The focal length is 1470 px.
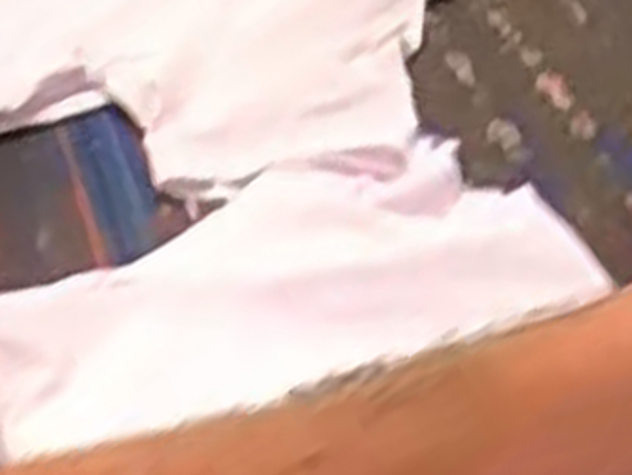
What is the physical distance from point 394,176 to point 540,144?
0.393 ft

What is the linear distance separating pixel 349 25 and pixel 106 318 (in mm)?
293

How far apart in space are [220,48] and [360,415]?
1.985 feet

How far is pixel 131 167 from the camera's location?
902 millimetres

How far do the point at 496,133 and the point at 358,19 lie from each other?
0.126m

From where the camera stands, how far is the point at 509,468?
1.280 ft

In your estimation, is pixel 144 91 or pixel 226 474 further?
pixel 144 91

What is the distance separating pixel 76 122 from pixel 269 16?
0.156 meters

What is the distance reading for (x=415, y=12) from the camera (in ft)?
3.336

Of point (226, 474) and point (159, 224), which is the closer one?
point (226, 474)

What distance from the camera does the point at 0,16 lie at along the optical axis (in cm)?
99.4

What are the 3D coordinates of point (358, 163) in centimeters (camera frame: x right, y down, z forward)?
(2.5, -4.4, 88.0)

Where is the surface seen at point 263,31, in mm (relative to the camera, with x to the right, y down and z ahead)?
(-35, -138, 982)

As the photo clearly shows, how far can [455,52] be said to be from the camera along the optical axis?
0.996 metres

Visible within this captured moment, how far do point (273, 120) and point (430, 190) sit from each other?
110 millimetres

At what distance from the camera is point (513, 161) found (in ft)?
3.084

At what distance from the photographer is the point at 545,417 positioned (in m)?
0.389

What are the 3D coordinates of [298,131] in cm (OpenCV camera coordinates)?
(-1.1, -6.5, 90.5)

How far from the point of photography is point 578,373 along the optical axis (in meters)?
0.388

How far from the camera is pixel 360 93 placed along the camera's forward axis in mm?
937
